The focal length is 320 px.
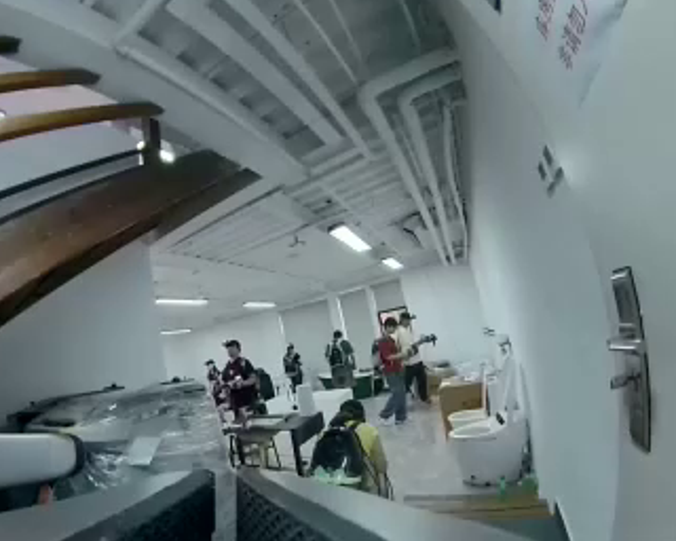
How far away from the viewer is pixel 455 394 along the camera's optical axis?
11.617 ft

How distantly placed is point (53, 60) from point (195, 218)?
1766mm

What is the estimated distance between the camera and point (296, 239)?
3.701 metres

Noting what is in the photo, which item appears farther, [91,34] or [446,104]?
[446,104]

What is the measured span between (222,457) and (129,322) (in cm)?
167.7

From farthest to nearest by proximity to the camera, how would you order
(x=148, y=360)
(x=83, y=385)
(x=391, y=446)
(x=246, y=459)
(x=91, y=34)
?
(x=391, y=446), (x=246, y=459), (x=148, y=360), (x=83, y=385), (x=91, y=34)

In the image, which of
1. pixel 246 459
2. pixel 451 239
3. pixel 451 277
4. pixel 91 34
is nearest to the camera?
pixel 91 34

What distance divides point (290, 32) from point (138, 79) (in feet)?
2.554

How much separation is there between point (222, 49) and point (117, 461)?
160.0 cm

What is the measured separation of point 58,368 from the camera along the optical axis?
1.484 m

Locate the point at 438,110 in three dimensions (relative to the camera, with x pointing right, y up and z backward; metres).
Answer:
(0.663, 0.989, -2.011)

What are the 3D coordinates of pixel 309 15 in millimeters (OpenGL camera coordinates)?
(-44, 1002, -1125)

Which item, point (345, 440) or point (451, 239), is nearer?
point (345, 440)

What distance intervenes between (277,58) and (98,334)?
7.121 feet

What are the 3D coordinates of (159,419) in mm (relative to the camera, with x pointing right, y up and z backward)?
(-586, -514, -894)

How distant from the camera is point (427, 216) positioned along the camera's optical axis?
348.4 cm

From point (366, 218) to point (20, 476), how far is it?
396.0 cm

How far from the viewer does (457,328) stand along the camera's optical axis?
16.012 feet

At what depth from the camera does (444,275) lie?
5.155 metres

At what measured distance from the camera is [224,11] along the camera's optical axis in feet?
3.433

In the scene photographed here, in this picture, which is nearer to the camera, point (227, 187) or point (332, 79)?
point (332, 79)

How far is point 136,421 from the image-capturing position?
0.811m

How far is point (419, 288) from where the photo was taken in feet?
17.128
